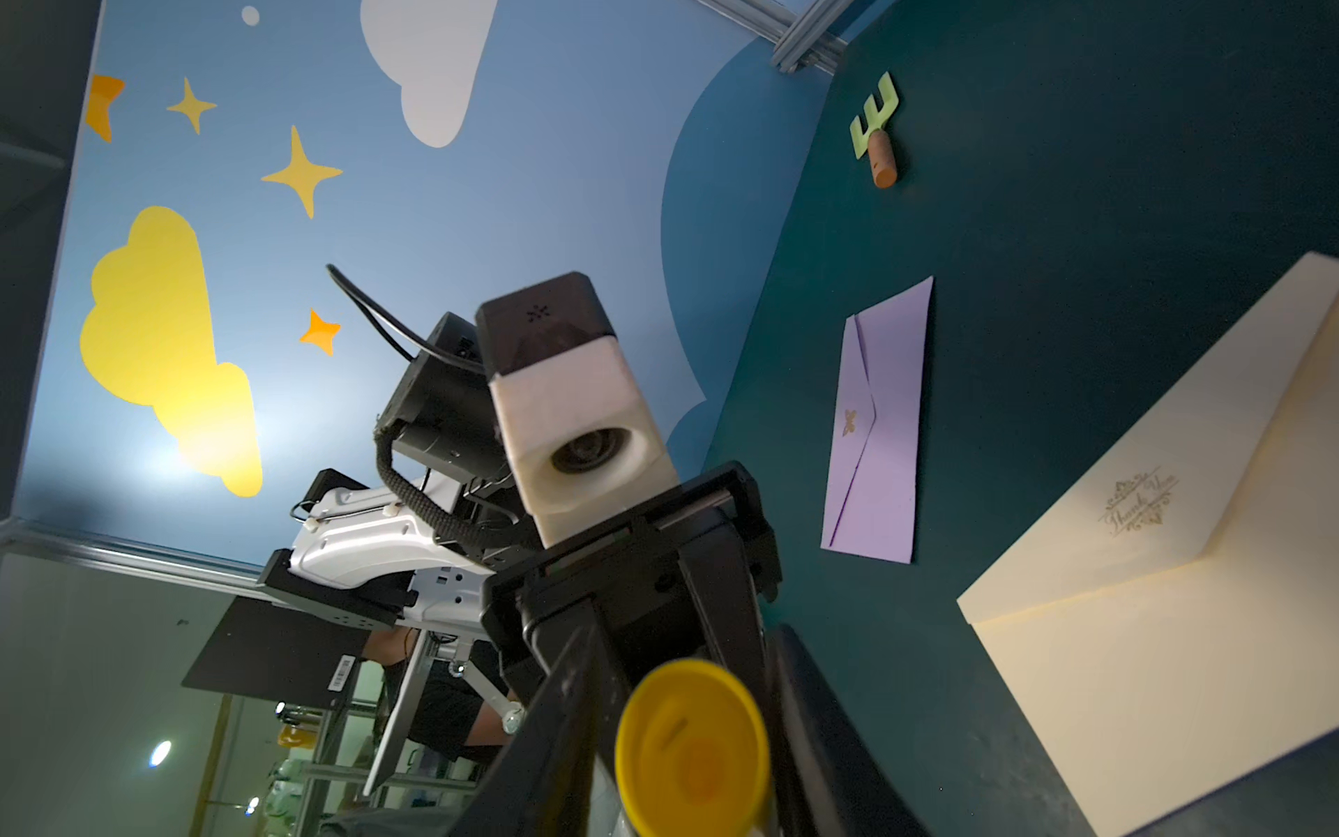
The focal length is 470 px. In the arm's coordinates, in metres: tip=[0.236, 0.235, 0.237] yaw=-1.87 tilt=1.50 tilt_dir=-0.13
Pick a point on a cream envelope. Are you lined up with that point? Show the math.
Cream envelope: pixel (1169, 675)
Going straight down, the gripper lands at: (694, 661)
Gap right in the picture ≈ -0.016 m (measured parallel to the ground, though from here the point appears right of the landing spot)
Gap up in the picture ≈ 0.046 m (measured parallel to the ground, though from here the point appears below the landing spot)
Picture right, in the arm's axes = (cos(yaw), sin(yaw)) = (cos(-1.87), sin(-1.87)) = (-0.295, -0.956)
Picture up, in the arm's axes = (-sin(yaw), cos(yaw)) = (0.956, -0.295)
Move = gap right × picture right + gap up × picture up = -0.016 × (-0.295, -0.956) + 0.046 × (0.956, -0.295) = (0.049, 0.002) m
New position = tip + move = (0.236, 0.235) + (0.049, 0.002) = (0.285, 0.237) m
Distance to move = √(0.049² + 0.002²) = 0.049 m
Lined up (within 0.02 m)? 0.049 ≥ 0.02, so no
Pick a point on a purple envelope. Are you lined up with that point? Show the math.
Purple envelope: pixel (876, 425)
Going straight down, the gripper lands at: (694, 661)
Gap right in the picture ≈ -0.085 m (measured parallel to the ground, though from here the point appears right of the landing spot)
Gap up in the picture ≈ 0.265 m
Picture right, in the arm's axes = (cos(yaw), sin(yaw)) = (cos(-1.87), sin(-1.87)) = (-0.295, -0.956)
Picture up, in the arm's axes = (-sin(yaw), cos(yaw)) = (0.956, -0.295)
Move = gap right × picture right + gap up × picture up = -0.085 × (-0.295, -0.956) + 0.265 × (0.956, -0.295) = (0.278, 0.003) m
New position = tip + move = (0.236, 0.235) + (0.278, 0.003) = (0.514, 0.238) m
Distance to move = √(0.278² + 0.003²) = 0.278 m
Lined up (within 0.02 m)? 0.278 ≥ 0.02, so no
